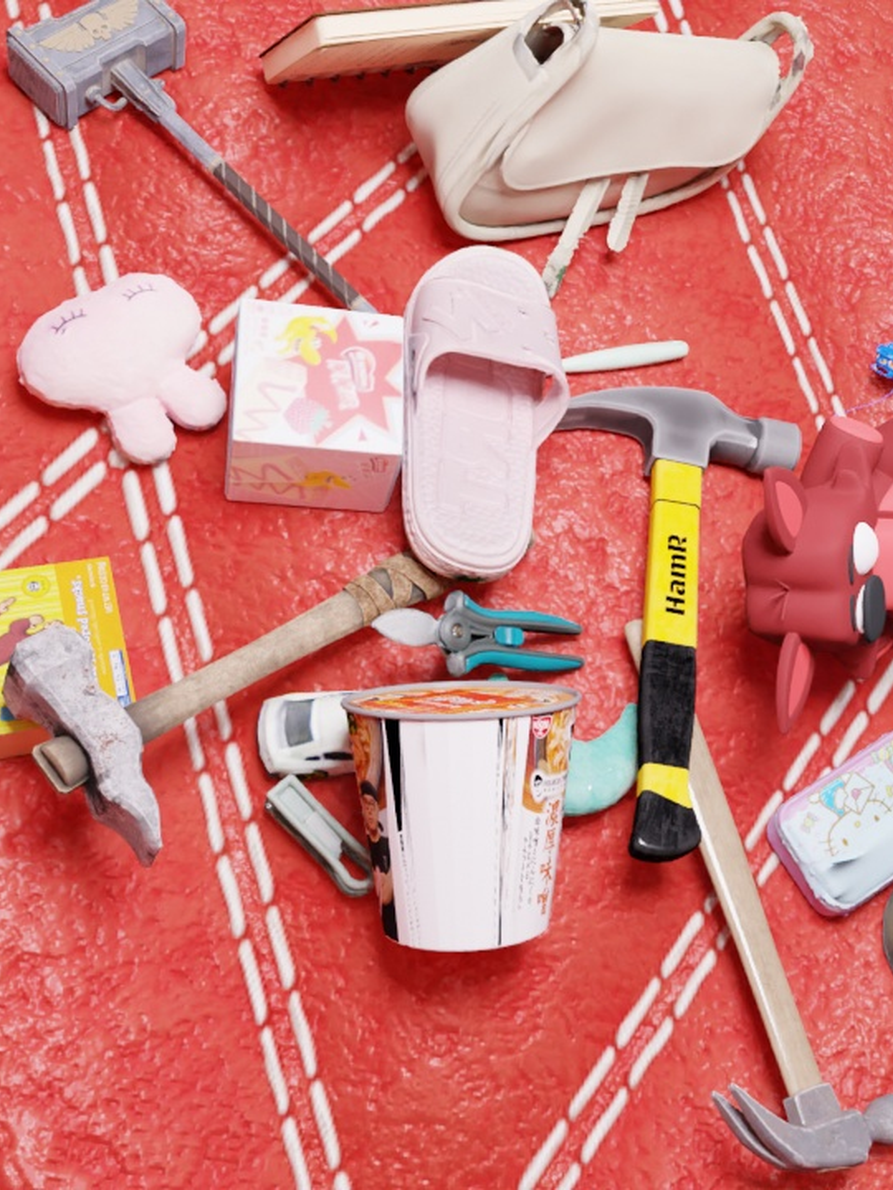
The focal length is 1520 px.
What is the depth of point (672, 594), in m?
0.889
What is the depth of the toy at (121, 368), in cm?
87.4
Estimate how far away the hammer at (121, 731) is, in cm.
82.0
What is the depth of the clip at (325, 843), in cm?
81.3
